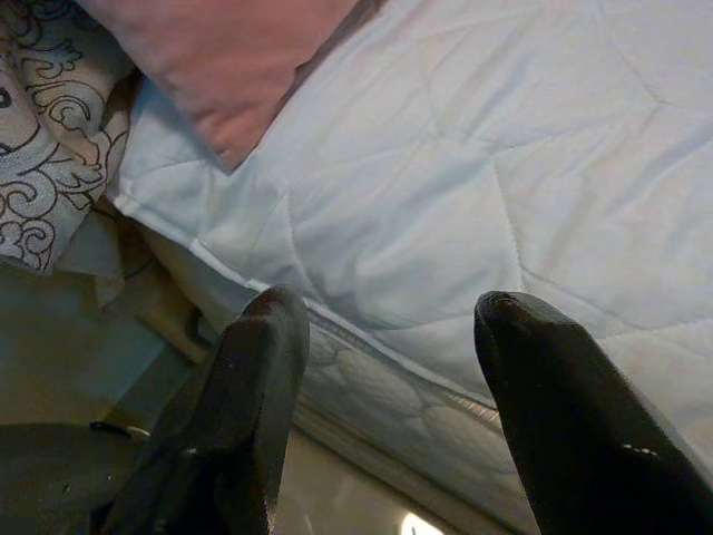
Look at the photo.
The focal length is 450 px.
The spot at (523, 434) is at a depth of 8 cm.
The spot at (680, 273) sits 20 cm from the camera.
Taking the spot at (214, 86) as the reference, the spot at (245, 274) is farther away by 5 cm.
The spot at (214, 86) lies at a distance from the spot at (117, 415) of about 73 cm.
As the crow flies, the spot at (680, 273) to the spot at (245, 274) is 24 cm.
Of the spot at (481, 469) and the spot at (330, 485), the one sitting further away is the spot at (330, 485).
